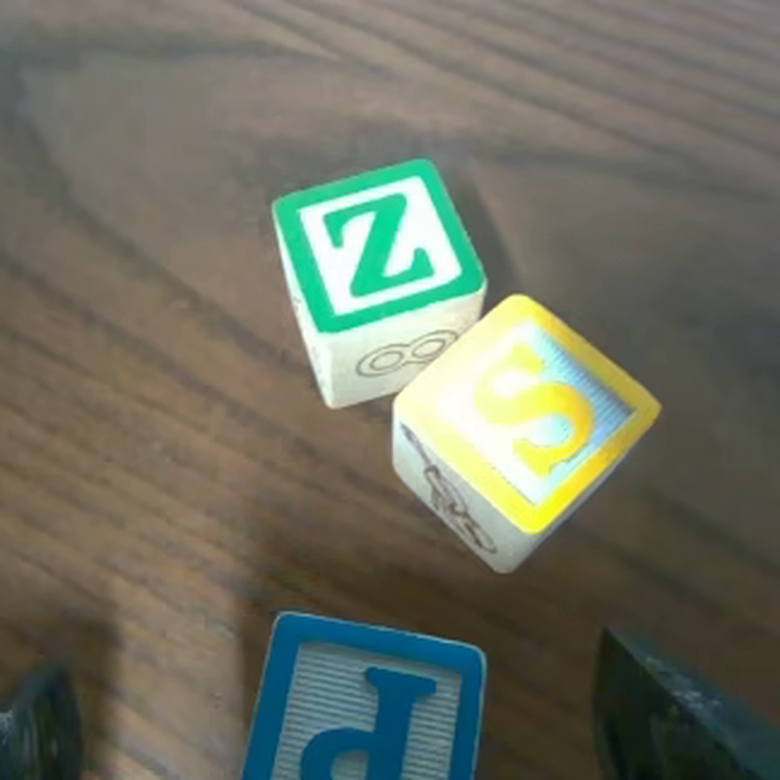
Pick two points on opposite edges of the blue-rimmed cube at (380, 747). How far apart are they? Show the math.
True size ≈ 2.9 cm
Edges: (253, 725), (474, 764)
Apparent size = √((474 - 253)² + (764 - 725)²) = 224 px
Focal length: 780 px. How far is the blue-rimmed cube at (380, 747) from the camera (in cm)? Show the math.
Distance = focal length · true size / apparent size = 780 · 2.9 / 224 = 10.1 cm
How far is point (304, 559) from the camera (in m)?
0.144
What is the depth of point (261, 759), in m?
0.103
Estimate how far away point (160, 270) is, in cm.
17.0
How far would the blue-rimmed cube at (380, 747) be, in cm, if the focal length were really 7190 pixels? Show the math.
Distance = focal length · true size / apparent size = 7190 · 2.9 / 224 = 93.1 cm
